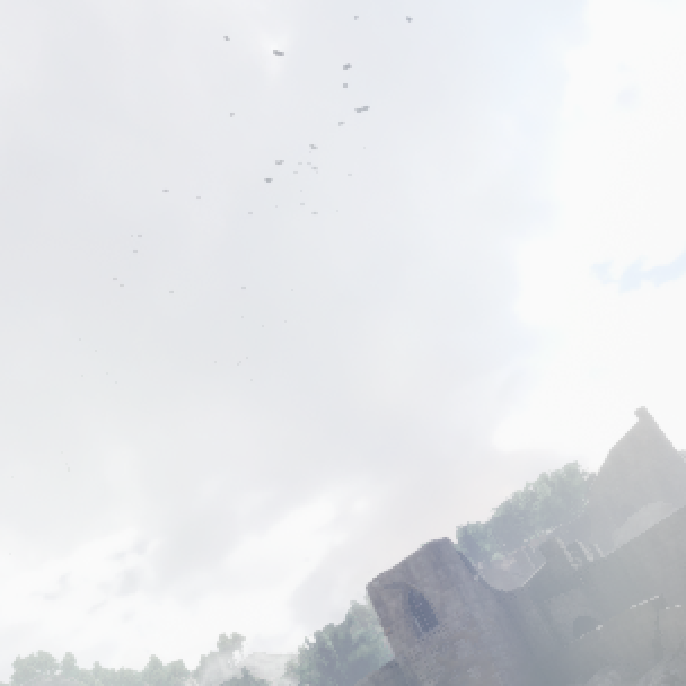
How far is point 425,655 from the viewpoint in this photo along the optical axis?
40.6 meters

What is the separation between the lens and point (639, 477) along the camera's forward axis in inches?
3035

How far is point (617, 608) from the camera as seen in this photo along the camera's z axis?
4434cm

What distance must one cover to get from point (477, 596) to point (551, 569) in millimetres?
9242

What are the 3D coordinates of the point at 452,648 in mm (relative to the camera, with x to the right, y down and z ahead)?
(6148, 17594, 39453)

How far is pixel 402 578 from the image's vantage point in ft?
139

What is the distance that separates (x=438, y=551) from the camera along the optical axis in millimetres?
41280

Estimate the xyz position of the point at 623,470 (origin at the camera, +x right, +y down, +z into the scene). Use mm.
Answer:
(30370, 14595, 78059)

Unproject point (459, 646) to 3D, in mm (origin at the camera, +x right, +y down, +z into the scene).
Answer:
(6504, 17401, 39323)

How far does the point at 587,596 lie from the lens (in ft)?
146

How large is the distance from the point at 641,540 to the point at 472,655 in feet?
43.6

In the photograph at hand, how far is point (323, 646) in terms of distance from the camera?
73.1m

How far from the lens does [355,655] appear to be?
72825 millimetres

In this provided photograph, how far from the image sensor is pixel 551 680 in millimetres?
39405
